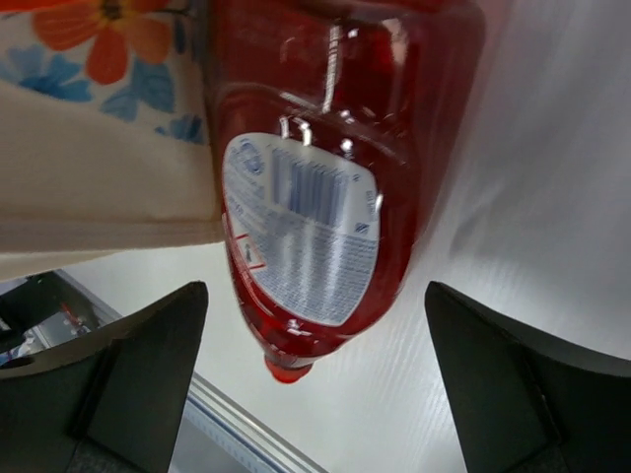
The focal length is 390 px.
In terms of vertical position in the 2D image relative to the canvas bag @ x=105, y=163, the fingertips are further down.
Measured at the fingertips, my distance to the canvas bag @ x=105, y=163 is 9.1 cm.
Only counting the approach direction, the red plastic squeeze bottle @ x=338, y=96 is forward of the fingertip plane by 1.7 cm.
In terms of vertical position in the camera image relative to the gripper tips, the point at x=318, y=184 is further up.
